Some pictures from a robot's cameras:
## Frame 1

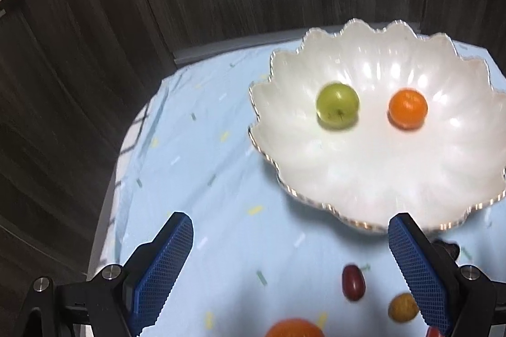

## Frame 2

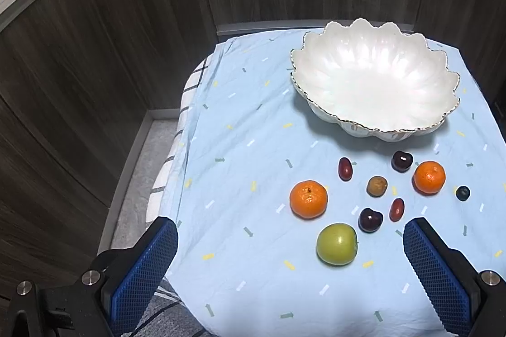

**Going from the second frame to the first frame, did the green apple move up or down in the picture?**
Up

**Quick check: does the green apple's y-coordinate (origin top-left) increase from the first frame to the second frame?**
Yes

